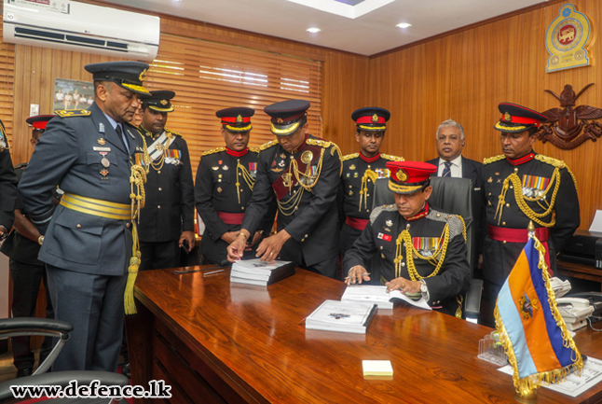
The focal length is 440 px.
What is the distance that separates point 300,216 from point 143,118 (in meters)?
1.55

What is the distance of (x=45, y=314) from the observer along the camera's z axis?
11.8ft

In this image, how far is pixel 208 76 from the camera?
4.51 meters

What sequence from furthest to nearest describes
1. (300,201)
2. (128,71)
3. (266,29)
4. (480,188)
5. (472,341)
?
(266,29), (480,188), (300,201), (128,71), (472,341)

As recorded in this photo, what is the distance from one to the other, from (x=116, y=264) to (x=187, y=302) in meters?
0.50

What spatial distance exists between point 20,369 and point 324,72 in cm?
415

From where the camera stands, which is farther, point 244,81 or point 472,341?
point 244,81

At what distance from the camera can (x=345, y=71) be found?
539 cm

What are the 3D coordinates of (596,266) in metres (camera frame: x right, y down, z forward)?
(1.96, 0.43, 2.90)

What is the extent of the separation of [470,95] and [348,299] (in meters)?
3.39

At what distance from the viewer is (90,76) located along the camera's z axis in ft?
12.7

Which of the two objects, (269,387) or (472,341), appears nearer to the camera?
(269,387)

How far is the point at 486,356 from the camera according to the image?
3.98 ft

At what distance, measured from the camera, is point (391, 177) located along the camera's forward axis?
2.15 metres

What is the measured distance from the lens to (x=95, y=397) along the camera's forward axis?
1.23 meters

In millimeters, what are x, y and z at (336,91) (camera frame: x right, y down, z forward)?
(440, -1348, 5348)

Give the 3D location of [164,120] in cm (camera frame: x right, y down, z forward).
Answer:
(-102, -61, 326)

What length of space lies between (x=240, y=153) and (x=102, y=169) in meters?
1.42

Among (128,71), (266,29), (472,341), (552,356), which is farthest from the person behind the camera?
(266,29)

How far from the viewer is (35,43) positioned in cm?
351

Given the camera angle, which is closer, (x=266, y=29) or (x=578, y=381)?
(x=578, y=381)

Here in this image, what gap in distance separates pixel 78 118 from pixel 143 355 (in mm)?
1159

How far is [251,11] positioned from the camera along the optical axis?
4.08 metres
